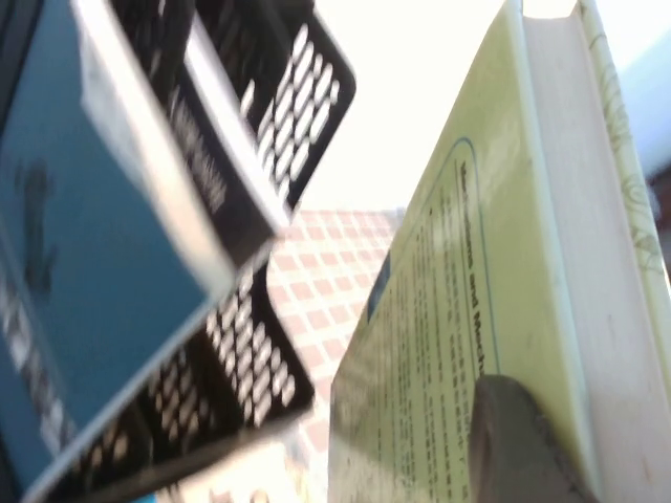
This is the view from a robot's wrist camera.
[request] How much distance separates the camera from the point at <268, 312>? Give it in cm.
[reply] About 54.6 cm
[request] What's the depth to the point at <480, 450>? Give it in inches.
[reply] About 3.9 in
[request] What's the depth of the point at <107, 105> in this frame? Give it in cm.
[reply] About 22.8 cm
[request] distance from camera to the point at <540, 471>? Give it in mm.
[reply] About 78 mm
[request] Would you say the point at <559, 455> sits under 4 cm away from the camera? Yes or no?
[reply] No
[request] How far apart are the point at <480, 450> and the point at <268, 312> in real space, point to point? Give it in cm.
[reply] About 45.3 cm
